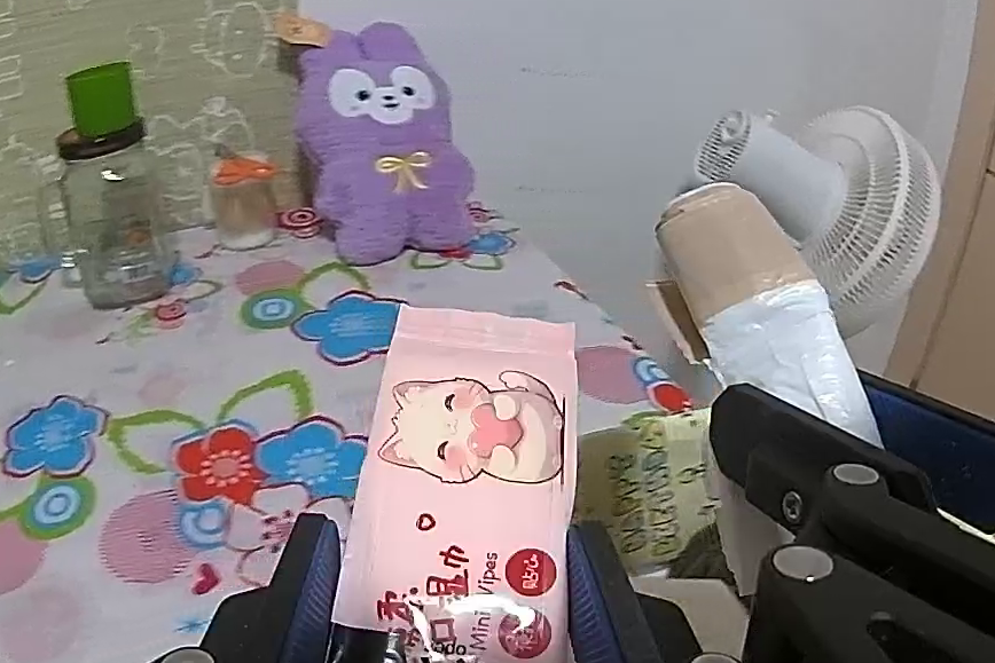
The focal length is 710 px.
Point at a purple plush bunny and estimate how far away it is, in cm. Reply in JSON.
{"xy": [394, 184], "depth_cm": 55.4}
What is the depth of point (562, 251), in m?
0.829
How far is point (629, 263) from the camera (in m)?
0.878
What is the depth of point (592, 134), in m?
0.758
